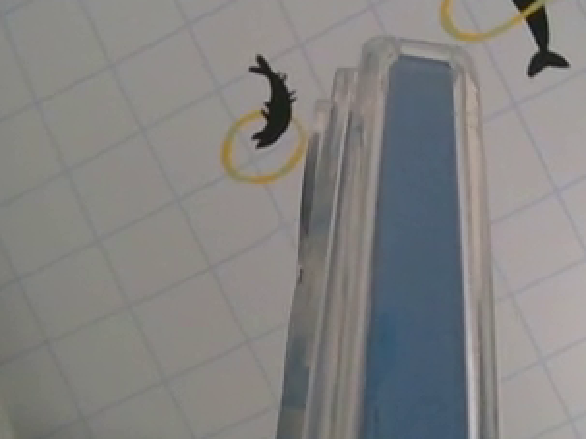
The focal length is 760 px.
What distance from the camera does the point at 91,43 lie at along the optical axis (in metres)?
0.727

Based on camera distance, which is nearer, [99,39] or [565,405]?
[565,405]

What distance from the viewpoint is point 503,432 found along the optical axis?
683 millimetres

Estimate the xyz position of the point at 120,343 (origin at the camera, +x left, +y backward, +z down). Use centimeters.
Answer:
(16.2, -72.3, 11.7)

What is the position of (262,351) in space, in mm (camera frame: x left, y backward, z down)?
(28, -708, 122)

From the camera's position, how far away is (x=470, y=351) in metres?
0.063

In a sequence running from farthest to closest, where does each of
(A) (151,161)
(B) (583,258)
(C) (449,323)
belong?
(A) (151,161) → (B) (583,258) → (C) (449,323)

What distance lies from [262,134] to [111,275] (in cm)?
19.5

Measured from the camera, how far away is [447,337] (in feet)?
0.207

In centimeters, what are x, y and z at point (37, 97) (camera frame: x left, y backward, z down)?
(24.2, -73.3, -11.6)

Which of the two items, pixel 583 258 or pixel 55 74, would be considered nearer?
pixel 583 258

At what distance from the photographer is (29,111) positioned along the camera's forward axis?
73.4cm

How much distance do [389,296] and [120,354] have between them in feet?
2.267

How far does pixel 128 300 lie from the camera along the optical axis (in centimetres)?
72.3

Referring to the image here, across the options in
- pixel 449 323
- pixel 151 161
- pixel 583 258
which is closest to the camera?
pixel 449 323

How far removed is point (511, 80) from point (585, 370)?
272 millimetres

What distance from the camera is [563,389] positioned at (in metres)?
0.677

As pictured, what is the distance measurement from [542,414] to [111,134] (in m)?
0.477

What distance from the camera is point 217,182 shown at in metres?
0.713

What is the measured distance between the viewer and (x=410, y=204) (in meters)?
0.071

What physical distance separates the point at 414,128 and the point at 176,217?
2.142 feet

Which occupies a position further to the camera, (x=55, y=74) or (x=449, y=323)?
(x=55, y=74)

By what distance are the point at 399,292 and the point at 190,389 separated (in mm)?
677
